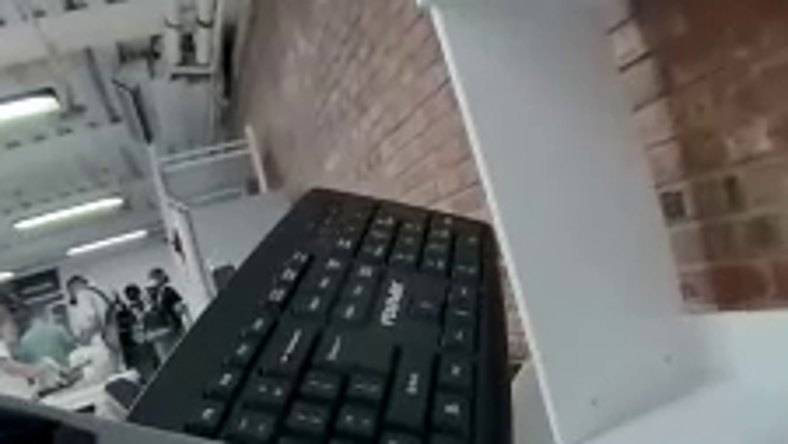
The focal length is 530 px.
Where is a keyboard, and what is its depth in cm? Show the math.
Pixel: (348, 354)
Opposite edges: (159, 375), (505, 347)
Span in the image = sqrt((505 - 159)**2 + (375 - 347)**2) = 347 px
Physical span ~ 16.1 cm
Distance = focal length * physical span / span in the image = 530 * 16.1 / 347 = 24.6 cm
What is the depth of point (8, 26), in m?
2.480
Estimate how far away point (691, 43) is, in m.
0.607
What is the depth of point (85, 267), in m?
3.785
